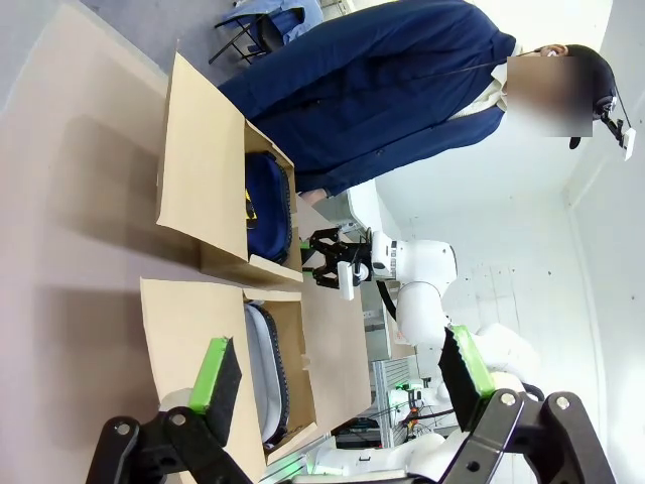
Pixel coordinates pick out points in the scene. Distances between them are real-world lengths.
How far is the point at (190, 45) from the point at (108, 103)? 1.78 meters.
How far is the point at (516, 466) from me, looking through this camera? 2.73 meters.
the depth at the point at (108, 103)? 0.39 meters.
Depth reading at the point at (373, 395)? 1.97 meters.
How far off is the point at (190, 45) from whoever took this picture? 1.79 meters.
